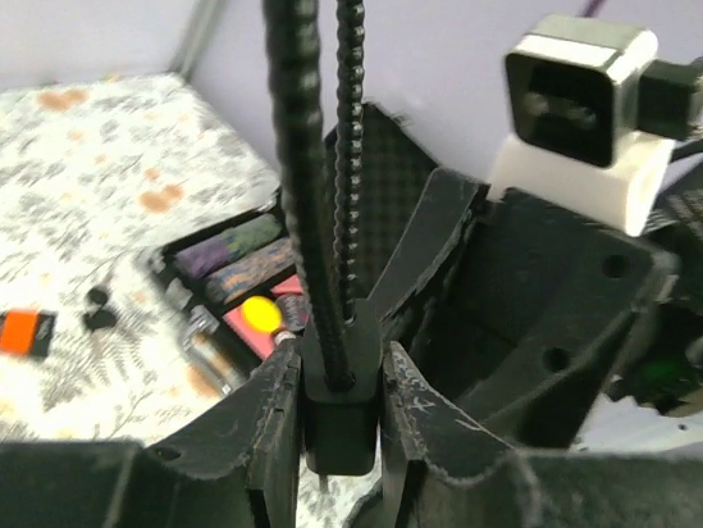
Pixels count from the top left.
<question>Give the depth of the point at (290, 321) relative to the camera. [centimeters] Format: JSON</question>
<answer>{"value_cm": 68.8}</answer>
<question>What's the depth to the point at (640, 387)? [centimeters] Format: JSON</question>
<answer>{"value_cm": 28.4}</answer>
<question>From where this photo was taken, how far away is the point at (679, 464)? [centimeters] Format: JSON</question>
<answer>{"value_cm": 3.3}</answer>
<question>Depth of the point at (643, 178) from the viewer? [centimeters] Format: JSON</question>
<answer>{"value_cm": 18.7}</answer>
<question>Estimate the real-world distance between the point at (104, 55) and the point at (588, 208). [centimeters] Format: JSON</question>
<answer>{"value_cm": 82.5}</answer>
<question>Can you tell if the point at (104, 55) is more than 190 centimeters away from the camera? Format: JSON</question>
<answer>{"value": false}</answer>
